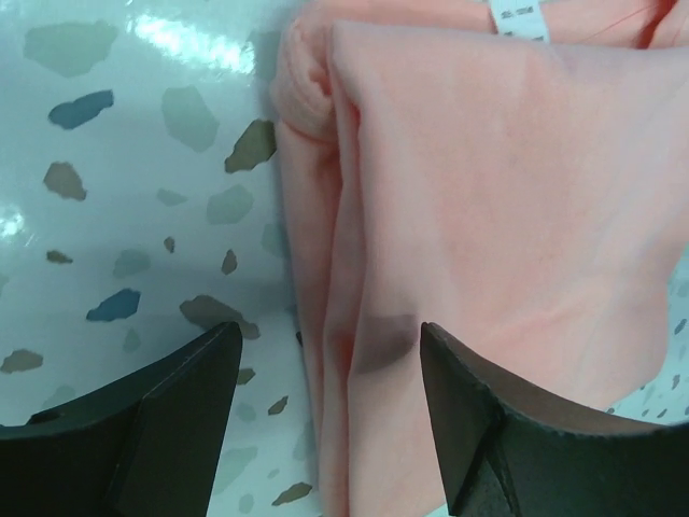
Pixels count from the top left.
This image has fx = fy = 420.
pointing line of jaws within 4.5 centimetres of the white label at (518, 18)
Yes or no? No
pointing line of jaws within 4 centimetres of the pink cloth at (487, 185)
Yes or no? No
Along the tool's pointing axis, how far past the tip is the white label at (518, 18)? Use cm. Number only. 9.4
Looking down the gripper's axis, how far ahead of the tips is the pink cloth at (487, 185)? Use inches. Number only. 1.6
